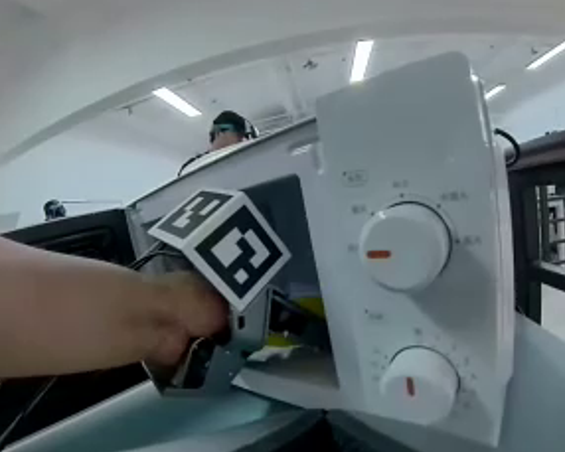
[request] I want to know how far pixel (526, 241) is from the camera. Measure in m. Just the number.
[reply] 0.414
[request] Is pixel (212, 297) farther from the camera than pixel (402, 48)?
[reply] nope
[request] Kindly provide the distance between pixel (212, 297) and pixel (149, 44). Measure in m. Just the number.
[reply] 2.438
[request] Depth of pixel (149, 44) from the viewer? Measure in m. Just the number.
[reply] 2.005
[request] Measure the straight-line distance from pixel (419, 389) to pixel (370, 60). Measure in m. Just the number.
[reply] 4.282
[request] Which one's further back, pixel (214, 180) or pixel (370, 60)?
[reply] pixel (370, 60)
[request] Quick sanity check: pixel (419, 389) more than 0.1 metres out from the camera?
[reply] yep
